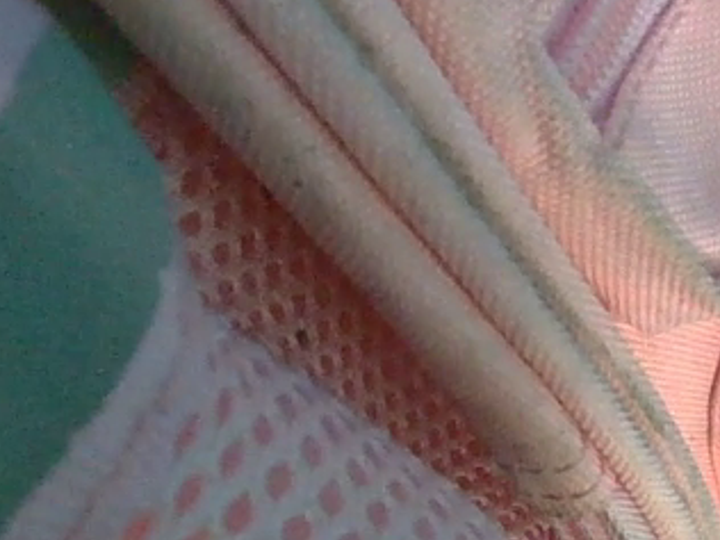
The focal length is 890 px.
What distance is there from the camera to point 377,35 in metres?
0.063

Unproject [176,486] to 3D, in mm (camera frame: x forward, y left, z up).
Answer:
(47, 9, -11)

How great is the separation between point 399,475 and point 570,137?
3.4cm

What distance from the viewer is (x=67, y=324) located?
4.7 centimetres

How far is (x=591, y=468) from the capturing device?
0.082 m

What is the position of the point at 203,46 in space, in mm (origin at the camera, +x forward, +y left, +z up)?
(60, 10, 14)

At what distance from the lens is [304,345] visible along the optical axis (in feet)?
0.239

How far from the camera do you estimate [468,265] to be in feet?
0.229

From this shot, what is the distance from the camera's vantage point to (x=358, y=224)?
0.219ft

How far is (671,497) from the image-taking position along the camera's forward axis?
0.287 feet

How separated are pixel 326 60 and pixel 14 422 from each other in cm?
3.1

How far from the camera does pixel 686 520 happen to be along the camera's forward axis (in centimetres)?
9.0

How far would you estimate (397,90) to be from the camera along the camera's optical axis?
6.5 cm

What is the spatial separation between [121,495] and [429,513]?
0.77 inches

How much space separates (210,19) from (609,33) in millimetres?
37

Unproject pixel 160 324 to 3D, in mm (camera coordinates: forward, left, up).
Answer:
(50, 11, -3)
